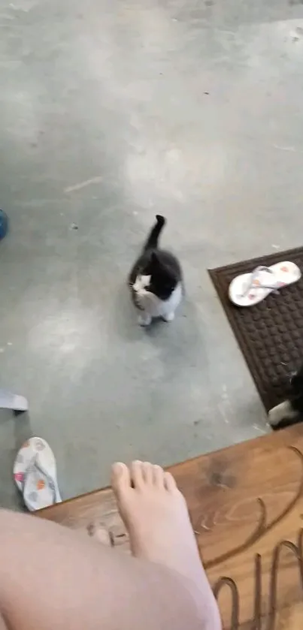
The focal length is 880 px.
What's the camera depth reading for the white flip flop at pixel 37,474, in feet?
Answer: 9 ft.
